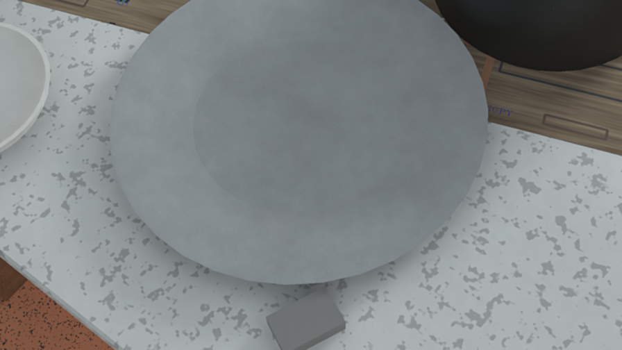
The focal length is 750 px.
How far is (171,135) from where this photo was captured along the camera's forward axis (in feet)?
1.626

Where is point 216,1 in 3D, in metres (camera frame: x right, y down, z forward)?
(-0.068, -0.125, 0.542)

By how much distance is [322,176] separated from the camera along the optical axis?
1.576 feet

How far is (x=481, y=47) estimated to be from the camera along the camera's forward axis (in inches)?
20.65

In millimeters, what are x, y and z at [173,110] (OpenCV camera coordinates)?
(-92, -44, 506)

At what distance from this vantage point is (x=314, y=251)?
0.445m

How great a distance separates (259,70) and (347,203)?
121 millimetres

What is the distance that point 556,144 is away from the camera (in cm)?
48.9

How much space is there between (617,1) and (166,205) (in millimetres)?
302

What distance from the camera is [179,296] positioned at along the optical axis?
0.449m

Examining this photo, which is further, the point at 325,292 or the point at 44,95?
the point at 44,95

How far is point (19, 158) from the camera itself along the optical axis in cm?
50.2

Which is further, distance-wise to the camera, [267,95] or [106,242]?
[267,95]

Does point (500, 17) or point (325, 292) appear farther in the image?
point (500, 17)

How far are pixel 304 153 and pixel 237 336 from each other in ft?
0.413

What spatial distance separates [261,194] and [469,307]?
14.5 centimetres

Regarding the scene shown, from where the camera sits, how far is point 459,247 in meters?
0.457
